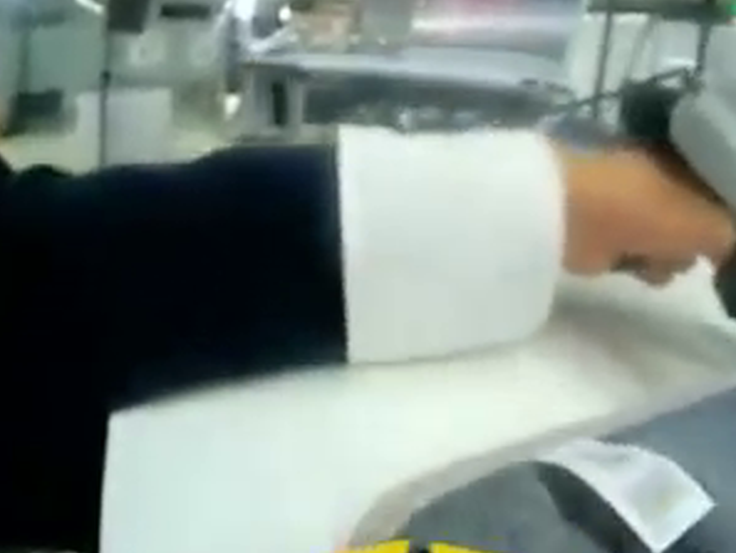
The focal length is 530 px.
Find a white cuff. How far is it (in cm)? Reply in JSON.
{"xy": [454, 219], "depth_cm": 19.5}
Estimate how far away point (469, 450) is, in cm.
17.0
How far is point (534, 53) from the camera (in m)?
0.45
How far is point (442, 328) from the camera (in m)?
0.21
